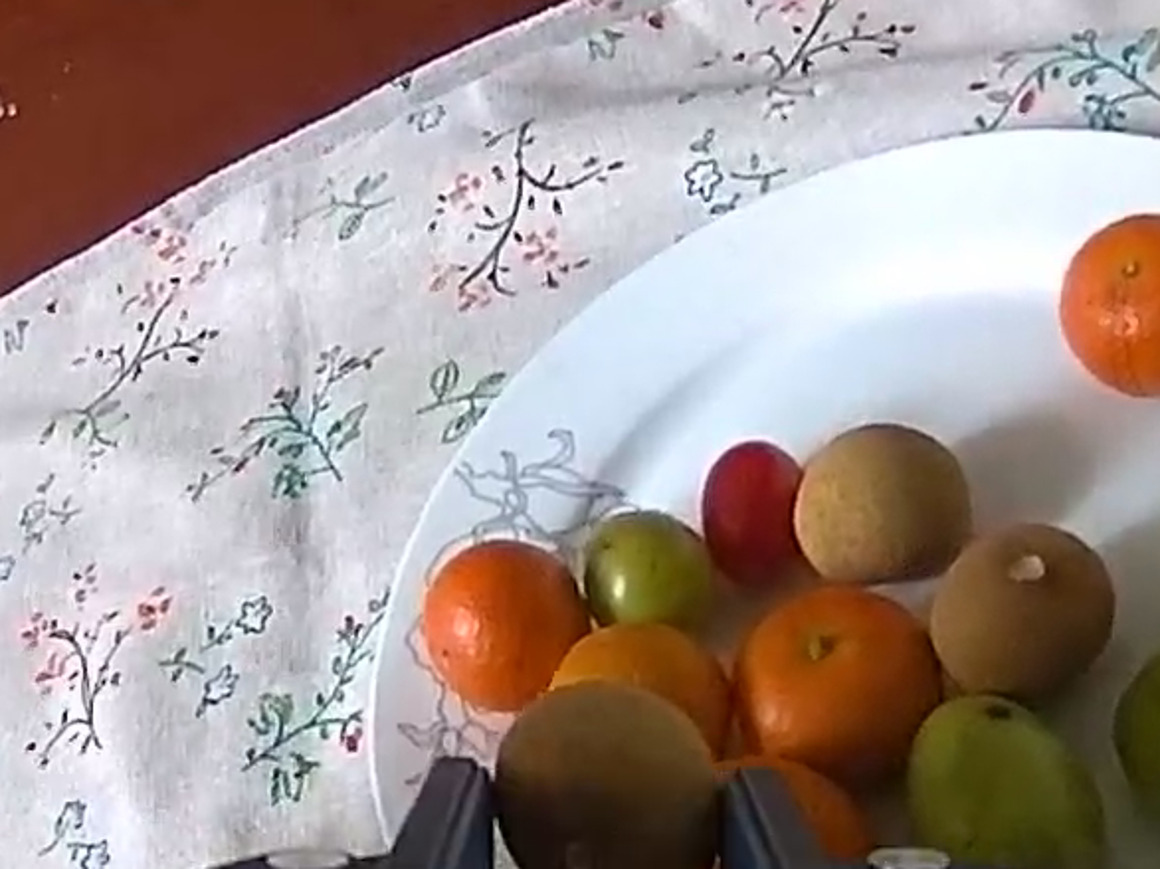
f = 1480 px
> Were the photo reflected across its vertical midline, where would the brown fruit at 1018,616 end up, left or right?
Left
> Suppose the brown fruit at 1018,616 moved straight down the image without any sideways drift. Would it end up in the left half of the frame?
No
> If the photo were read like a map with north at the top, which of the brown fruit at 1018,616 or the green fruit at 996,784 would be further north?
The brown fruit
